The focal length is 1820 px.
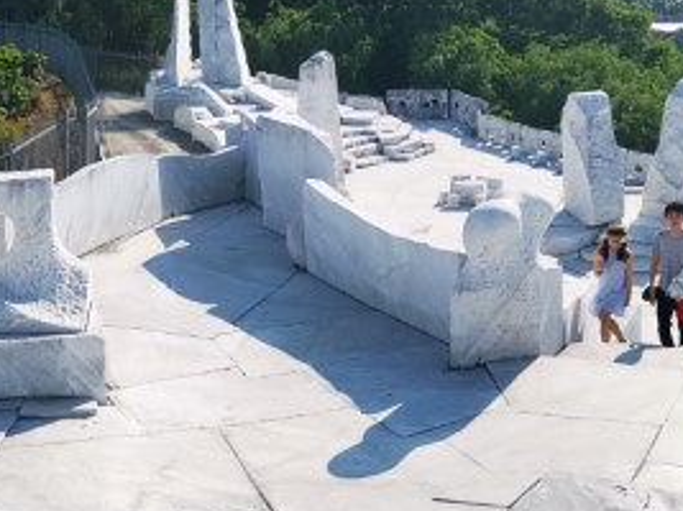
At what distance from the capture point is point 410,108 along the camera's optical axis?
117 feet

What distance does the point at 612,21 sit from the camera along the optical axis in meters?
51.1

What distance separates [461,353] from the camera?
10167mm

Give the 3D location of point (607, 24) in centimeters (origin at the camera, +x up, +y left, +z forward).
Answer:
(656, -756, 5105)

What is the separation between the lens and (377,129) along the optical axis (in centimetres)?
2787

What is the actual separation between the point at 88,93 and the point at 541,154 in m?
9.04

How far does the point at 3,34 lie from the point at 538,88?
11.7m

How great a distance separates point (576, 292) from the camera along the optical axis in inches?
451

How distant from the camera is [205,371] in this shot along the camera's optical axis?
412 inches

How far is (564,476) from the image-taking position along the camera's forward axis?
7.44m

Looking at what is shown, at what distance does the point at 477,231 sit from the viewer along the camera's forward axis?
33.2 ft

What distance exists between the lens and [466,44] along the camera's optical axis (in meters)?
43.5

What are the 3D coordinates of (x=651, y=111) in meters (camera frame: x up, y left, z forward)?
(2.97, -6.34, 36.74)

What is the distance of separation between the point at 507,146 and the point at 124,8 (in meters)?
21.5

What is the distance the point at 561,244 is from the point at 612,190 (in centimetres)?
99

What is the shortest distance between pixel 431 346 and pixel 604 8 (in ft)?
137

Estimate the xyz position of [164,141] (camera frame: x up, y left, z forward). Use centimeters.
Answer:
(157, 230, 2610)
